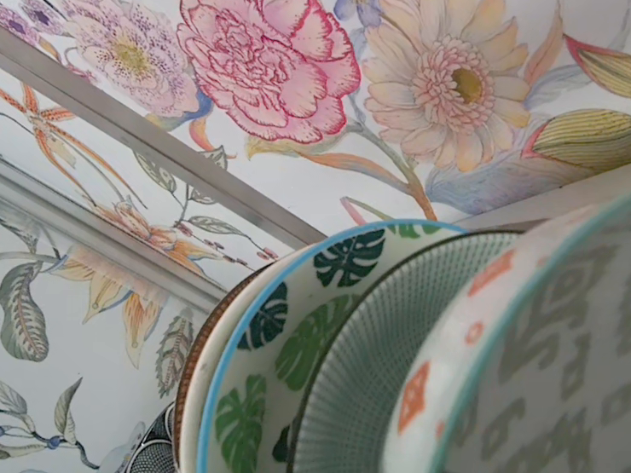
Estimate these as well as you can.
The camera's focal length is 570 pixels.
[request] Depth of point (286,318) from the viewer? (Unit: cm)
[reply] around 17.5 centimetres
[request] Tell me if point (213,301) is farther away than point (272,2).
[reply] yes
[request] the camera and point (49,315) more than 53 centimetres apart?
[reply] yes
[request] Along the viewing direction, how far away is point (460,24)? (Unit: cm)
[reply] around 28.1 centimetres
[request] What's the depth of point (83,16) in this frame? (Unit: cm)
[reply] around 42.3 centimetres
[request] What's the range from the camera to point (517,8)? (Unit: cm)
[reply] around 25.7 centimetres
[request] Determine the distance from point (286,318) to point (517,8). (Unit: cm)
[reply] around 18.3 centimetres
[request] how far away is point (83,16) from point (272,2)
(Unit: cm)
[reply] around 16.8 centimetres
